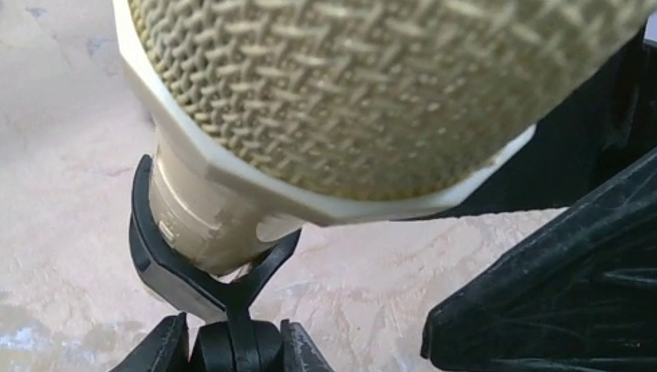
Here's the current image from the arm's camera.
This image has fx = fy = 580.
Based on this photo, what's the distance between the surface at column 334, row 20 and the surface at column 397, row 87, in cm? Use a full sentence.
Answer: The segment joining the surface at column 334, row 20 and the surface at column 397, row 87 has a length of 1.1 cm.
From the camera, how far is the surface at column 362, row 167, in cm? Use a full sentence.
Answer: The surface at column 362, row 167 has a depth from the camera of 7.8 cm.
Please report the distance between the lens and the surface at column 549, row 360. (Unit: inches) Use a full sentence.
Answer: From the viewpoint of this photo, the surface at column 549, row 360 is 4.9 in away.
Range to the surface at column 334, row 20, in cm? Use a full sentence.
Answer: Measured from the camera, the surface at column 334, row 20 is 6.3 cm away.
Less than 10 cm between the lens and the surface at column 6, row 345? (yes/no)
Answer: No
